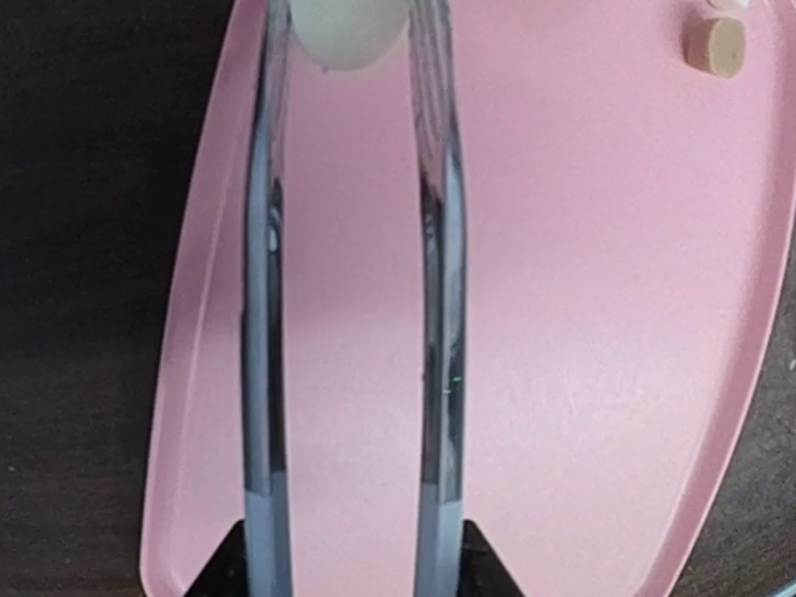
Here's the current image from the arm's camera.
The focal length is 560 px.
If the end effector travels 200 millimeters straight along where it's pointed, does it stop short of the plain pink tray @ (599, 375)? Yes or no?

No.

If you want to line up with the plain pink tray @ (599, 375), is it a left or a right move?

Looks like right.

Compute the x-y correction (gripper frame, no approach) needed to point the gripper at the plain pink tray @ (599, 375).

It's 89 millimeters to the right and 28 millimeters down.

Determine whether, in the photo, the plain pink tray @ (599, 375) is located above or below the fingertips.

The plain pink tray @ (599, 375) appears above the fingertips in the photo.

